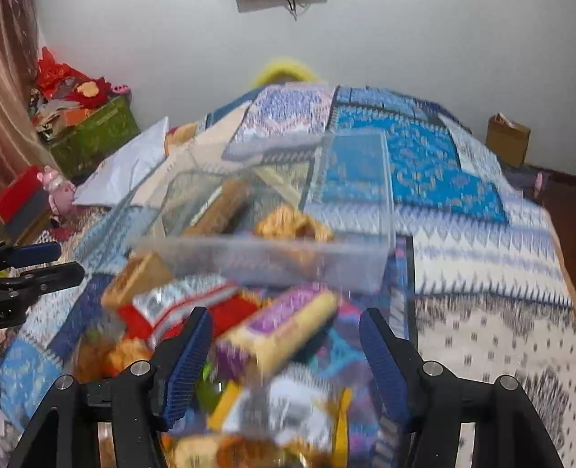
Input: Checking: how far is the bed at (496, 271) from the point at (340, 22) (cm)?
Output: Looks like 124.6 cm.
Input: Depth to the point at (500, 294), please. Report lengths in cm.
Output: I'd estimate 20.5 cm.
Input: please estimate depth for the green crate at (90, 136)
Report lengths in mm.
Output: I'd estimate 1178 mm.
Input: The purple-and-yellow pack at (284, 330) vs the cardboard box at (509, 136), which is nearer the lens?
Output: The purple-and-yellow pack, it seems.
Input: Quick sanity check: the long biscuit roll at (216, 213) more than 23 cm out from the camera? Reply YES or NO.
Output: YES
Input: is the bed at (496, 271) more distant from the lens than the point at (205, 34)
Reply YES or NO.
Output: NO
